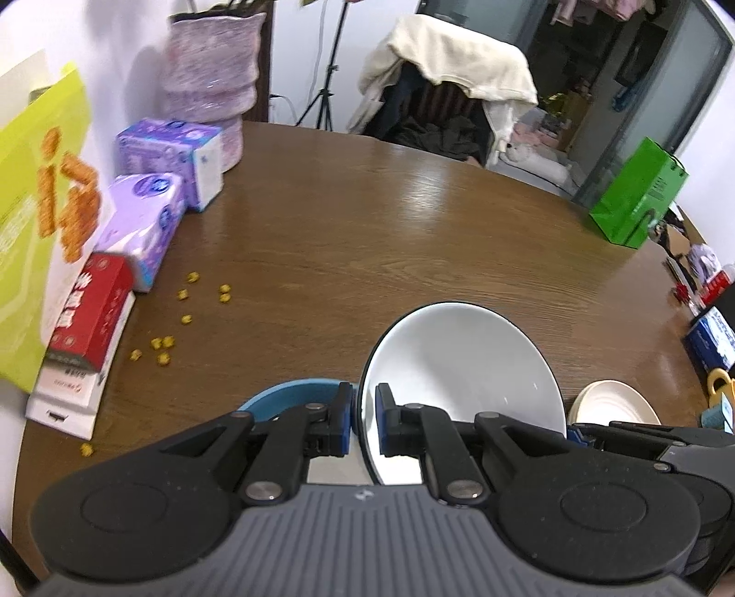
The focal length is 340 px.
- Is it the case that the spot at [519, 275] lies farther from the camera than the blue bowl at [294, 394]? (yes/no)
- Yes.
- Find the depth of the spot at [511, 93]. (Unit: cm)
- Depth: 108.8 cm.
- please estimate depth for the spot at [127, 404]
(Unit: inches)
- That's 9.7 in.
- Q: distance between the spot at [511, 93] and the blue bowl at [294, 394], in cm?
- It comes to 139.6 cm.
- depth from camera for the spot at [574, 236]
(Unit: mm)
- It's 618 mm away.
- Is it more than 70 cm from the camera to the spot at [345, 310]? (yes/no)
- No.
